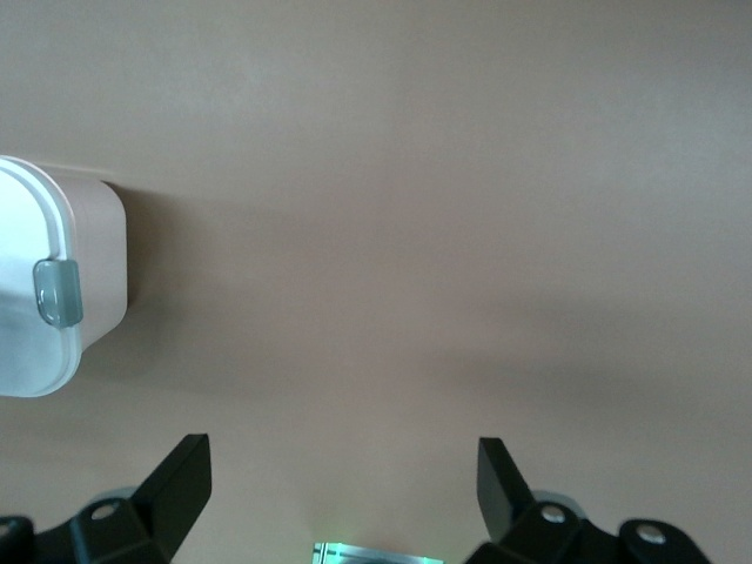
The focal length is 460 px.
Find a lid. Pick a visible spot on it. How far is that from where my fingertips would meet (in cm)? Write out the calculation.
Where the fingertips would meet: pixel (349, 449), depth ≈ 16.4 cm
Lid: pixel (40, 288), depth ≈ 41.9 cm
Ahead = object depth - fingertip depth = 41.9 - 16.4 = 25.5 cm
Right of the fingertips ≈ -30.4 cm
Down from the fingertips ≈ -5.5 cm
Total distance = sqrt(ahead^2 + right^2 + down^2) = sqrt(25.5^2 + (-30.4)^2 + (-5.5)^2) = 40.1 cm
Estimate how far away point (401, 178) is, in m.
0.536
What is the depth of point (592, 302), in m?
0.564
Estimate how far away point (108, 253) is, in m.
0.508
